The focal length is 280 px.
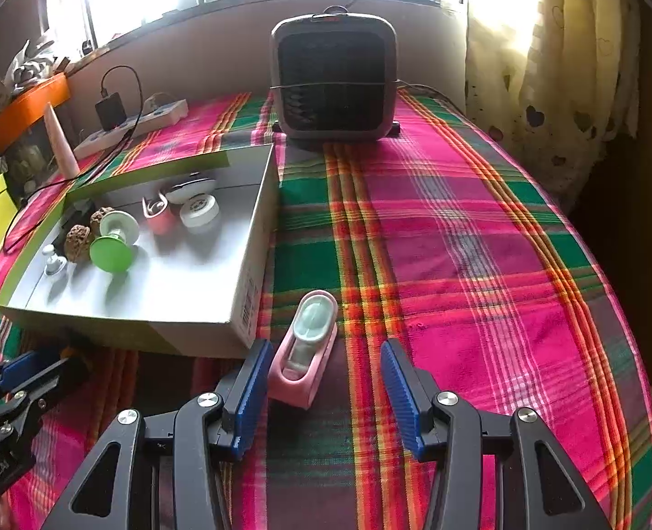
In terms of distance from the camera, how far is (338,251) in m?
0.167

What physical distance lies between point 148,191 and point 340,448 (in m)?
0.243

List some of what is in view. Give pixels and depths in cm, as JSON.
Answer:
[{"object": "pink holder", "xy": [305, 358], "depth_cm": 10.8}, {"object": "grey heater", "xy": [333, 76], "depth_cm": 20.8}, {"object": "plaid tablecloth", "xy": [463, 252], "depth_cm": 16.4}]

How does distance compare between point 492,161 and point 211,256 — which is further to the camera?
point 492,161

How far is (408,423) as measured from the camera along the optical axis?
7.3 centimetres

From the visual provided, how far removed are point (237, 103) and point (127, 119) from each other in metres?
0.228

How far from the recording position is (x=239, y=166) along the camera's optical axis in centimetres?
20.3

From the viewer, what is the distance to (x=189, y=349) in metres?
0.116

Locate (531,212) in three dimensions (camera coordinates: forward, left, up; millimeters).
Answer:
(193, -179, 47)

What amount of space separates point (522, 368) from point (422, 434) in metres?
0.088

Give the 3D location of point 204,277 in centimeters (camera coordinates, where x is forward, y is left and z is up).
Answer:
(15.6, 7.2, -0.7)

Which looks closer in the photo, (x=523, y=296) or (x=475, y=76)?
(x=523, y=296)

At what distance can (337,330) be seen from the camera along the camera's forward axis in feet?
0.438

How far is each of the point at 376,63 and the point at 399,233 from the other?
0.156 meters

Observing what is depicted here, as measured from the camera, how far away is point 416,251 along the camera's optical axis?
16.6cm

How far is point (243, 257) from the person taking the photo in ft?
0.382

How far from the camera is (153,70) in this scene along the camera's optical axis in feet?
1.331

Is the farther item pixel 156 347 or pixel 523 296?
pixel 523 296
